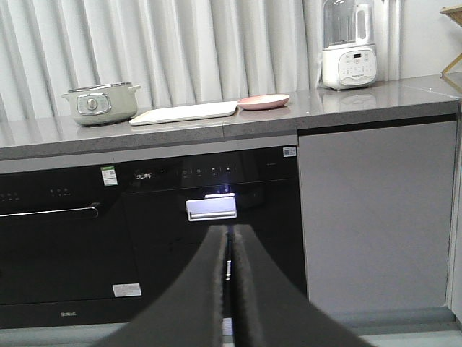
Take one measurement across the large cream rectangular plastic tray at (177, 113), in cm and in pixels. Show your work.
Real span ≈ 38.7 cm
Endpoints: (133, 118), (235, 107)
Span in pixels = √((235 - 133)² + (118 - 107)²) = 103 px
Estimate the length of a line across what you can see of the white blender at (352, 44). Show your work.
Real span ≈ 23.0 cm
Endpoints: (323, 44), (375, 44)
Span in pixels = 375 - 323 = 52 px
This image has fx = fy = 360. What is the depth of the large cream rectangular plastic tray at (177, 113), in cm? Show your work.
Depth = focal length · real span / span in pixels = 360 · 38.7 / 103 = 135.3 cm
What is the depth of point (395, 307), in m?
1.277
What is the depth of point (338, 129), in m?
1.085
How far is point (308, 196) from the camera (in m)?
1.161
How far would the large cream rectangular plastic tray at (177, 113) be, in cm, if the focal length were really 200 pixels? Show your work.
Depth = focal length · real span / span in pixels = 200 · 38.7 / 103 = 75.1 cm
